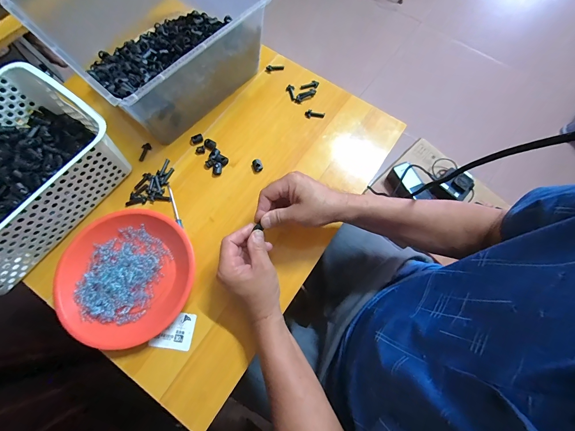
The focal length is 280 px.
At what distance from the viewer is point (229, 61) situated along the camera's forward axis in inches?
18.70

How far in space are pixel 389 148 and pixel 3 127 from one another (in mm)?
647

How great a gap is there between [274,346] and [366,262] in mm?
230

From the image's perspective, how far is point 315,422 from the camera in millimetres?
323

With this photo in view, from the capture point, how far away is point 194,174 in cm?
48.0

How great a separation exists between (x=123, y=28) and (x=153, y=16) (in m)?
0.07

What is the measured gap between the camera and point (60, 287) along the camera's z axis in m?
0.40

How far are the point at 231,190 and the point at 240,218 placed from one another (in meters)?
0.05

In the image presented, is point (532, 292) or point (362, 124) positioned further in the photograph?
point (362, 124)

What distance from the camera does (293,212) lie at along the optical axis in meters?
0.37

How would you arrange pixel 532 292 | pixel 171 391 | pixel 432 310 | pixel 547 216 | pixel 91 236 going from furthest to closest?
pixel 91 236, pixel 171 391, pixel 432 310, pixel 547 216, pixel 532 292

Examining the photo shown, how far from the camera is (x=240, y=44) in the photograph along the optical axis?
0.47 metres

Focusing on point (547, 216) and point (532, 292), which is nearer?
point (532, 292)

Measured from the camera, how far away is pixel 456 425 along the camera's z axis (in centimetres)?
21.5

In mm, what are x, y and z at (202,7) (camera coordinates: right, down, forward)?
(-172, -423, 565)

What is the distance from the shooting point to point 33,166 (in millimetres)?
433

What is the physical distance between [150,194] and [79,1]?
43.8cm

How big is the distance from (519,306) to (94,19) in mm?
840

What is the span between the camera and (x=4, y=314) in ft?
1.57

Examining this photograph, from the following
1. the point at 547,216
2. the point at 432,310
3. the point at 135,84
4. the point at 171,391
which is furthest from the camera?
the point at 135,84

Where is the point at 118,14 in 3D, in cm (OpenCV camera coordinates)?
(-35.8, -42.4, 58.8)

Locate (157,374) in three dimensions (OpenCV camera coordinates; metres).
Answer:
(-0.179, 0.220, 0.385)

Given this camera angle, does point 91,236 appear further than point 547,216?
Yes
